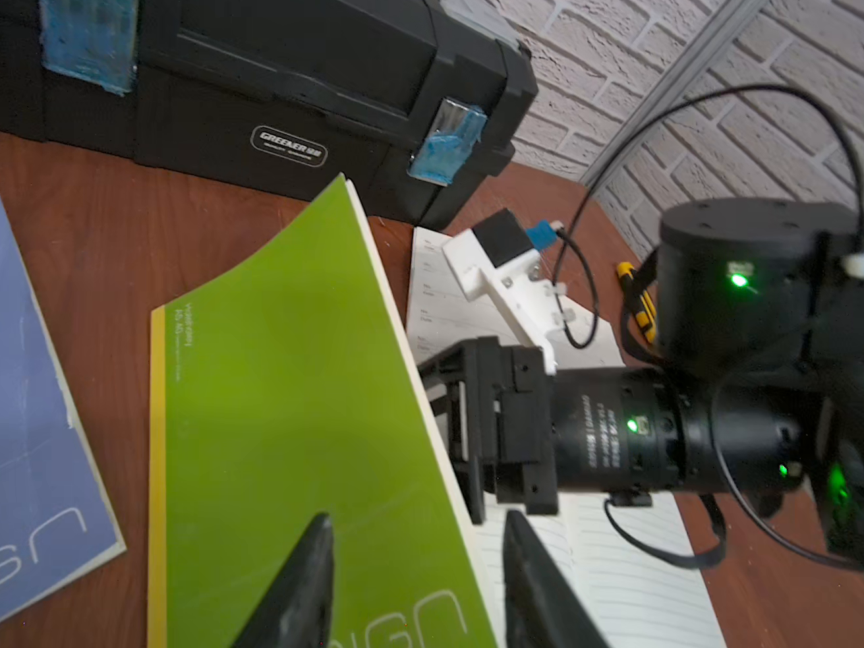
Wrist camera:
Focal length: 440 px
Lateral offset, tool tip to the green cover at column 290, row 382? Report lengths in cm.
5.5 centimetres to the left.
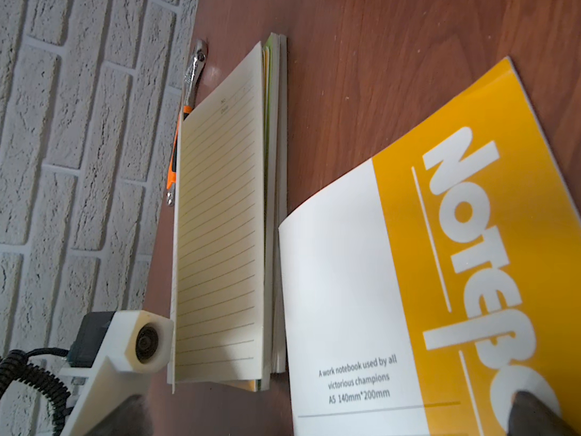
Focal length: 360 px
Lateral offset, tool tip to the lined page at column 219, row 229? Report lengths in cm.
7.7 centimetres to the left.
